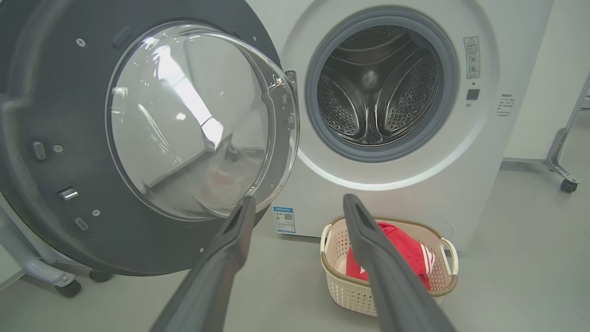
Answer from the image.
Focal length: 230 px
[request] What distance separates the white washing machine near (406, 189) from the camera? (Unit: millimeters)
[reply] 585 millimeters
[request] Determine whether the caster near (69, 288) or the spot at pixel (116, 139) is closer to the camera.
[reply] the spot at pixel (116, 139)
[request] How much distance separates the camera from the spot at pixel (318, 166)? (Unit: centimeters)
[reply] 63.5 centimeters
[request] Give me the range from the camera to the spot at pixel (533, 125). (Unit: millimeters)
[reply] 917 millimeters
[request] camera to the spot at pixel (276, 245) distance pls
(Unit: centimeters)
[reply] 70.0 centimeters
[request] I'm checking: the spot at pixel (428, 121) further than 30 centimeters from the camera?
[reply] yes
